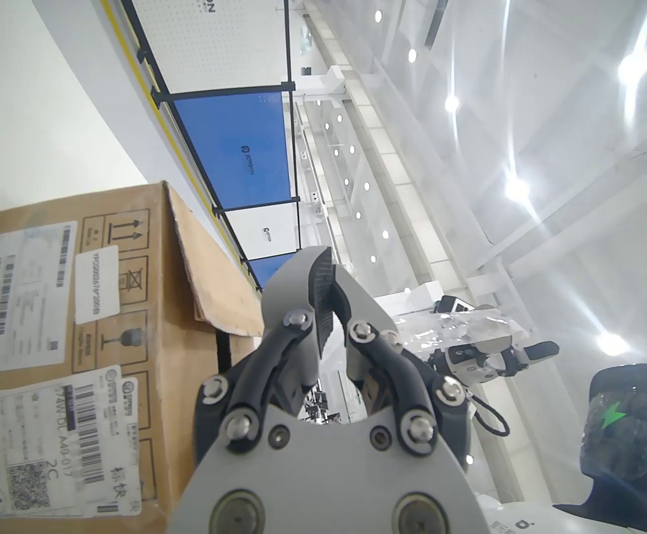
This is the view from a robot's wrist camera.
Of the point at (414, 420) and the point at (339, 209), which is a longer way from the camera? The point at (339, 209)
Roughly how far is the point at (205, 21) from the point at (156, 113) in the actual scene? Round it. Around 0.8 meters
What's the camera's distance to the point at (245, 77)? Round it. Around 1.9 meters
What's the distance from my viewpoint to the point at (195, 257)? Round it. Around 0.2 meters
